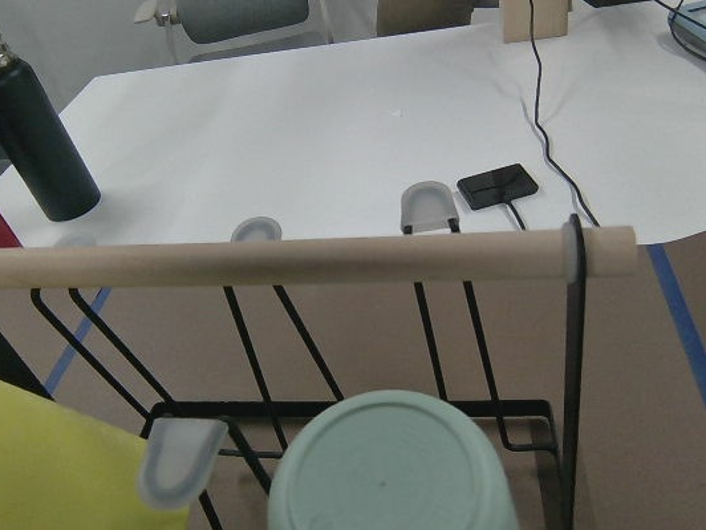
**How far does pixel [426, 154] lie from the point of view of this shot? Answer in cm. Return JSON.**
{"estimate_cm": 73.8}

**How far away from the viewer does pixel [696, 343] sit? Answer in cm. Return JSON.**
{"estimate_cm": 34.1}

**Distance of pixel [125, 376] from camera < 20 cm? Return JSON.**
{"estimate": false}

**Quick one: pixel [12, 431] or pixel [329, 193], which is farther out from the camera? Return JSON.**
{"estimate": "pixel [329, 193]"}

